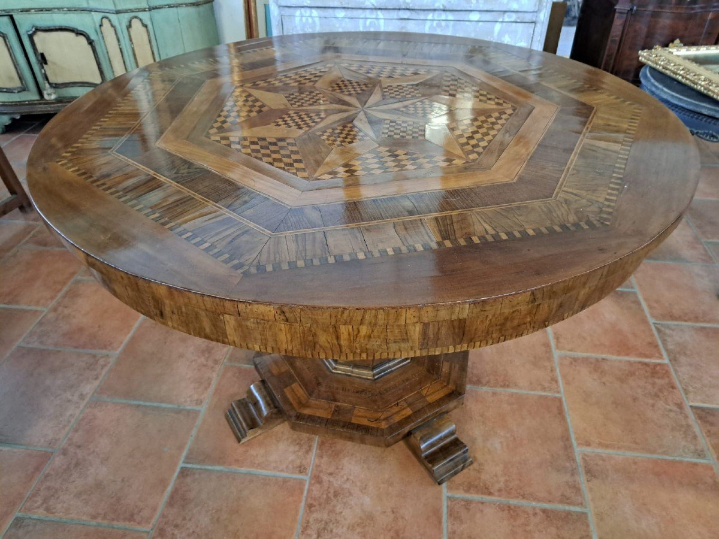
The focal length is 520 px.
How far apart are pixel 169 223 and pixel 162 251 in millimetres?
80

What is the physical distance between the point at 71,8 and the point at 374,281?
2786 mm

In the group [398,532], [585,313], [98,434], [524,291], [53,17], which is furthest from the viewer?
[53,17]

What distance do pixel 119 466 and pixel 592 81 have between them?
1614 mm

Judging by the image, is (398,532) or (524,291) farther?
(398,532)

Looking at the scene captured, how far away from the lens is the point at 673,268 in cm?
201

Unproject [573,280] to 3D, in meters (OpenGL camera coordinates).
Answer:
(0.30, -0.02, -0.73)

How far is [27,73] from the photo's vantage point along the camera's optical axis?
280 centimetres

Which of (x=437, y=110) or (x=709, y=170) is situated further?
(x=709, y=170)

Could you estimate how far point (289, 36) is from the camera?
188 cm

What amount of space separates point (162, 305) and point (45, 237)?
5.71ft

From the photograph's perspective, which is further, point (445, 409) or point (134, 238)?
point (445, 409)

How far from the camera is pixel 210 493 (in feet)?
4.10

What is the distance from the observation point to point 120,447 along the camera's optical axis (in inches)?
53.2

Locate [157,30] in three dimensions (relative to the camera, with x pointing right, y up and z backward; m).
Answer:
(-1.11, 1.31, -2.84)

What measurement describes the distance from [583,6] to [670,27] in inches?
23.8

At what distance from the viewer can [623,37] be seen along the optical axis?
109 inches

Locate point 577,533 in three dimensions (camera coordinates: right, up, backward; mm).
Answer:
(492, -596, -1164)

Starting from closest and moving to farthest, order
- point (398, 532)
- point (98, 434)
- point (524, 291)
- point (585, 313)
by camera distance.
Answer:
point (524, 291) → point (398, 532) → point (98, 434) → point (585, 313)

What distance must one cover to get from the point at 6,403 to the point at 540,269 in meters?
1.50

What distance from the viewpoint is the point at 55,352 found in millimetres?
1627

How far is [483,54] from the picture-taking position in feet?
5.55

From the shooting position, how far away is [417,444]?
1.28 meters
